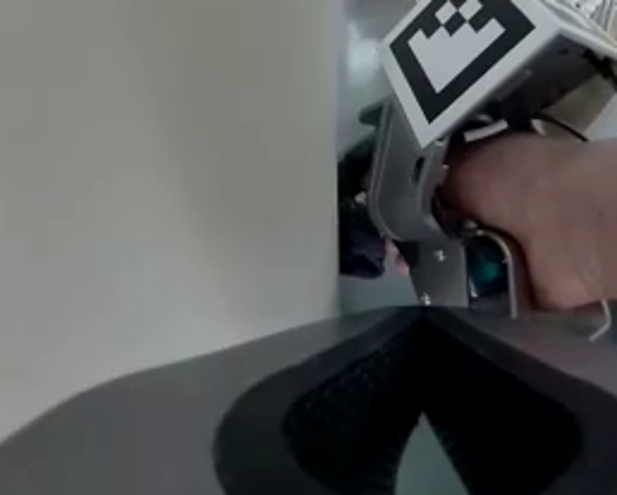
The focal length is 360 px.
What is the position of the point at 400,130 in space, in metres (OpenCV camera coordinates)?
(0.035, -0.045, 0.132)

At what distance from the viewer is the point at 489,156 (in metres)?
0.120

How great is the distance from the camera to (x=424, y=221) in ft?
0.428

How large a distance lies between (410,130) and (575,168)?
0.204ft

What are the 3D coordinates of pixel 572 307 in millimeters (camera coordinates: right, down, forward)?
(101, 31, 123)

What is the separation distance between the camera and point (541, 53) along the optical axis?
0.083m

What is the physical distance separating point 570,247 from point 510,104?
0.190 feet

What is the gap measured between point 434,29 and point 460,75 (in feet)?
0.087

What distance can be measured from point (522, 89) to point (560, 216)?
0.049 meters

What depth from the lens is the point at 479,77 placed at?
0.325 ft

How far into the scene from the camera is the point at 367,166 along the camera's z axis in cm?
17.8

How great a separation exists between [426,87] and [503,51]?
0.108 feet

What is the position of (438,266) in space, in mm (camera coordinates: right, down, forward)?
(53, 10, 147)

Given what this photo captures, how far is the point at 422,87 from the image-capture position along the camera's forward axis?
0.120 m

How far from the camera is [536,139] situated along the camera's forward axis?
4.41 inches

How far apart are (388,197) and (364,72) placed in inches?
27.42

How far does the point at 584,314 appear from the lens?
0.127 meters

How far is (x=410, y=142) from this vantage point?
12.8 centimetres
